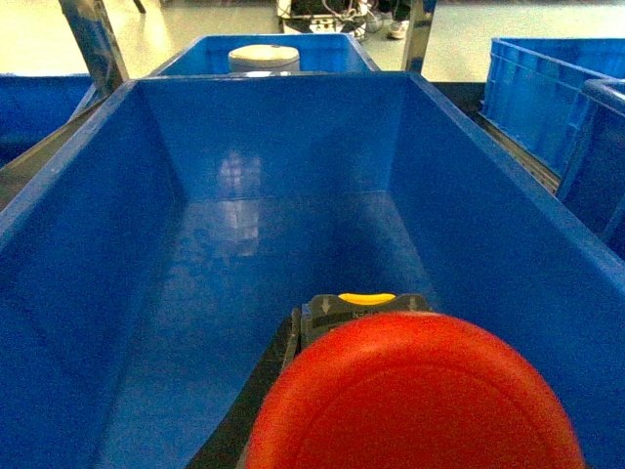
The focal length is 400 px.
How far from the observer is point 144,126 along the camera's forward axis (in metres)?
0.459

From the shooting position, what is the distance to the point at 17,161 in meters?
0.576

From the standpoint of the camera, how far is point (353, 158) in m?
0.550

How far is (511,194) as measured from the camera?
27.9cm

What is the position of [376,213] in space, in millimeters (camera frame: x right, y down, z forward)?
(76, -41, 541)

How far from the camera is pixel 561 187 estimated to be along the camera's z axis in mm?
552

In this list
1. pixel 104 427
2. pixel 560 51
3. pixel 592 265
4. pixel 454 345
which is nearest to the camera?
pixel 454 345

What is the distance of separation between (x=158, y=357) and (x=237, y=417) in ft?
1.085

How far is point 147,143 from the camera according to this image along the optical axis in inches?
18.40

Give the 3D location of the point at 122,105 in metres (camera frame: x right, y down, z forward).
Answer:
(-0.206, -0.144, 0.407)

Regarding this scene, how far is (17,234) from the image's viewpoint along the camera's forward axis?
0.232 m

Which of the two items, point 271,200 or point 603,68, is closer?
point 271,200

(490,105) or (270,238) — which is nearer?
(270,238)

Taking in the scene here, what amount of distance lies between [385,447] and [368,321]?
0.019 metres

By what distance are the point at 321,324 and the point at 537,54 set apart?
787mm

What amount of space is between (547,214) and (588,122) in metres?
0.334

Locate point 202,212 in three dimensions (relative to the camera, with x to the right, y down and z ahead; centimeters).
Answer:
(-16.4, -4.3, 54.8)

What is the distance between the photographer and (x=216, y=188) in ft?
1.832

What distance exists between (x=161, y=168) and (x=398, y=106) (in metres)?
0.316

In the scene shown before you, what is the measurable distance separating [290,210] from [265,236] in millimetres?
64

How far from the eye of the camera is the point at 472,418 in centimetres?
5.8

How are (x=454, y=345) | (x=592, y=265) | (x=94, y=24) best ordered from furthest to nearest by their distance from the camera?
(x=94, y=24) → (x=592, y=265) → (x=454, y=345)

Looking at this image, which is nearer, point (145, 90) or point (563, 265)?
point (563, 265)
